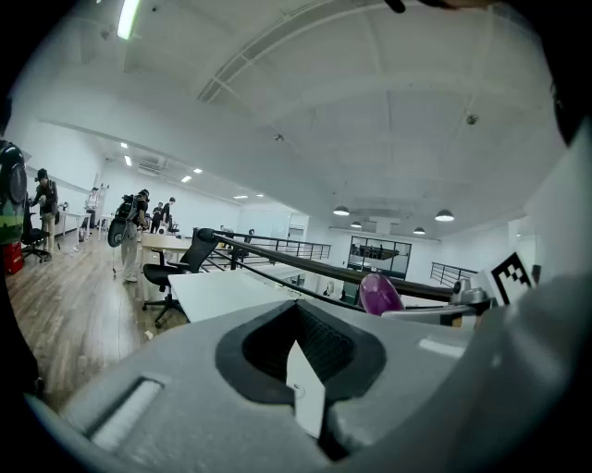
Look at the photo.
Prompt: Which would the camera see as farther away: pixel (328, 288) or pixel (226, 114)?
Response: Pixel (328, 288).

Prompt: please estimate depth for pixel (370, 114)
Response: 6.4 feet.

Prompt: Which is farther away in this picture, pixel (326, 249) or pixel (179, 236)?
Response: Pixel (326, 249).

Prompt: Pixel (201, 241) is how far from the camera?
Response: 5.5 feet.

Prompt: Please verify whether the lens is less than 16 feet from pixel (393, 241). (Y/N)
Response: N.

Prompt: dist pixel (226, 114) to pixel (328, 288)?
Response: 30.8 feet.

